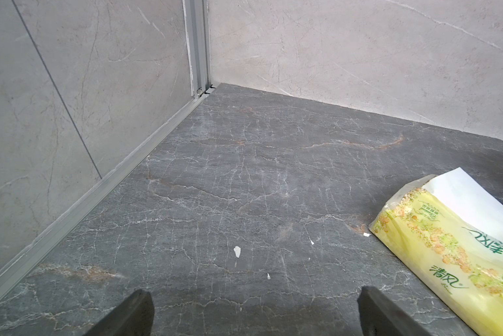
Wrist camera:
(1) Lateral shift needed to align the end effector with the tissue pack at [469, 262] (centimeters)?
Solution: right by 15.4 centimetres
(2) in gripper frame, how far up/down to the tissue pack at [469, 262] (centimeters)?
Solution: down by 3.5 centimetres
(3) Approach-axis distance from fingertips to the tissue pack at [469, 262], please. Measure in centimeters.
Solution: around 5.4 centimetres
